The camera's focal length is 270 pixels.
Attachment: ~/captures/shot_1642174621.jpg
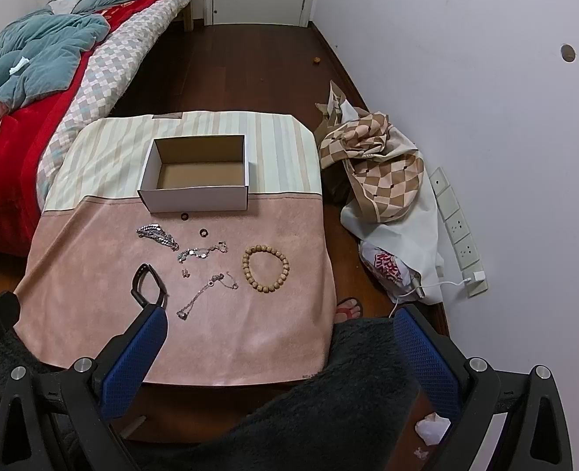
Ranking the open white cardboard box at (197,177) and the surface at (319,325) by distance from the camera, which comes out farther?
The open white cardboard box at (197,177).

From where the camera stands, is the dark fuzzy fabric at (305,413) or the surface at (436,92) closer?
The dark fuzzy fabric at (305,413).

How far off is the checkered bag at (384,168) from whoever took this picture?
86.6 cm.

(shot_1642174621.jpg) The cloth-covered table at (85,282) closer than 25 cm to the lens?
Nope.

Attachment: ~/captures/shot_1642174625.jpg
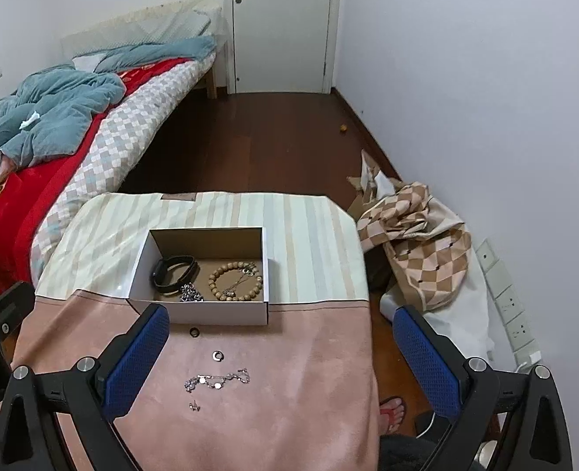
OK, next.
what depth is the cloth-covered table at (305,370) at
31.2 cm.

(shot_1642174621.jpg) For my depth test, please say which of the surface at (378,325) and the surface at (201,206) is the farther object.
The surface at (201,206).

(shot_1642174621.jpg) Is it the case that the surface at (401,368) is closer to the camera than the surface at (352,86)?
Yep.

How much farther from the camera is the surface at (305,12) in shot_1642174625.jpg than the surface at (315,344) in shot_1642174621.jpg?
123.7 cm.

